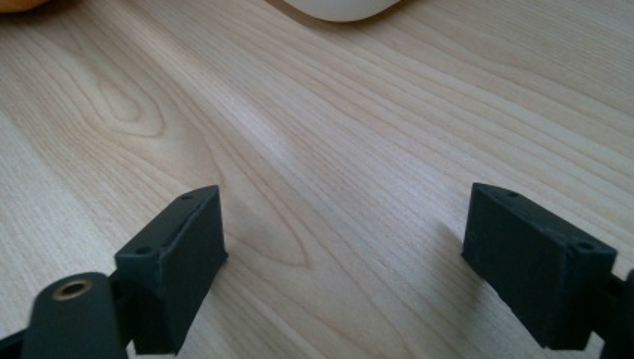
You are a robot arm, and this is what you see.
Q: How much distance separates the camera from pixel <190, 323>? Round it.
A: 7 cm
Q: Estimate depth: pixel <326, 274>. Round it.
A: 10 cm
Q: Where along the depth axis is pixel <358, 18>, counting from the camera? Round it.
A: 16 cm
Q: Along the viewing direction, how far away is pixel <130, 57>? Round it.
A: 15 cm
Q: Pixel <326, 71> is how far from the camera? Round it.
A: 15 cm
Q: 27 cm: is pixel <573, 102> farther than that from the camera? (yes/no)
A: no
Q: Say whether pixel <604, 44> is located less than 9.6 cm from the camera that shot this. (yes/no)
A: no
